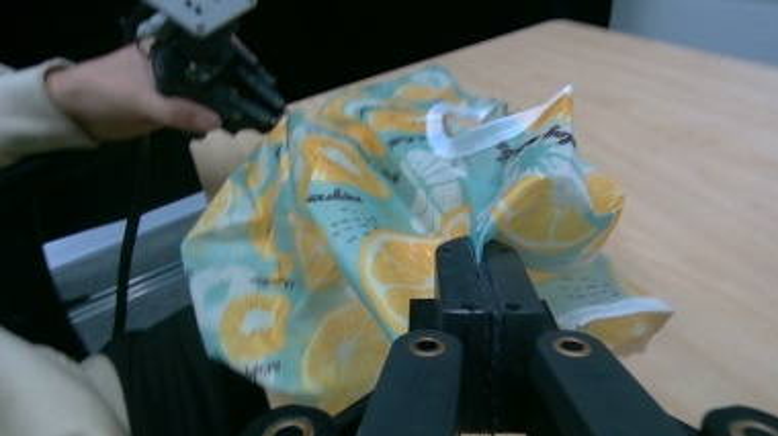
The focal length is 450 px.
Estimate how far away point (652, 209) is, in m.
0.35
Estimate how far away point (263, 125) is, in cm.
38.2
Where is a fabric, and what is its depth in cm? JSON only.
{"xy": [37, 129], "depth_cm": 34.4}
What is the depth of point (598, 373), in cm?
6.4
